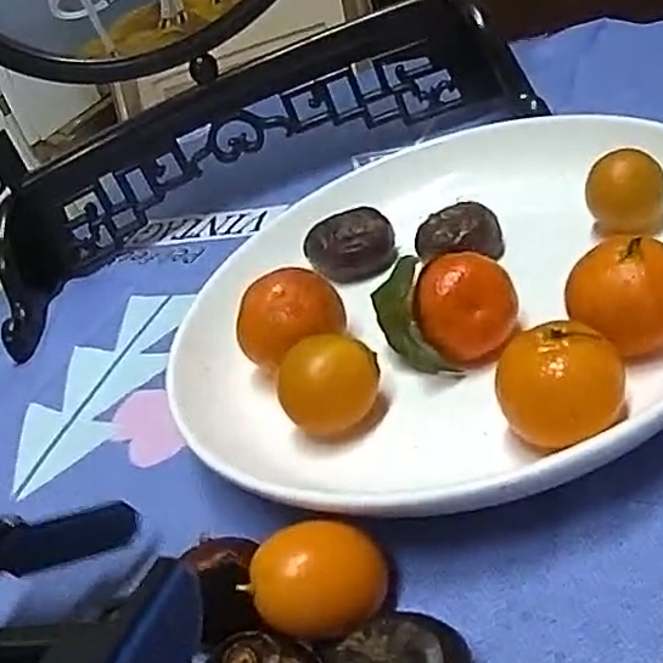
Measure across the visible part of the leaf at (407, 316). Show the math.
Real span ≈ 4.1 cm
Opposite edges: (390, 274), (430, 372)
Span in the image = √((430 − 390)² + (372 − 274)²) = 106 px
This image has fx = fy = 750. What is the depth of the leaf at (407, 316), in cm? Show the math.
Depth = focal length × real span ÷ span in the image = 750 × 4.1 ÷ 106 = 29.0 cm
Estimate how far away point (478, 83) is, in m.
0.48
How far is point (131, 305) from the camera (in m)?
0.45
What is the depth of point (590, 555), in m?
0.21
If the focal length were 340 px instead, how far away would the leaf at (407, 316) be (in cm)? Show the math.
Depth = focal length × real span ÷ span in the image = 340 × 4.1 ÷ 106 = 13.2 cm
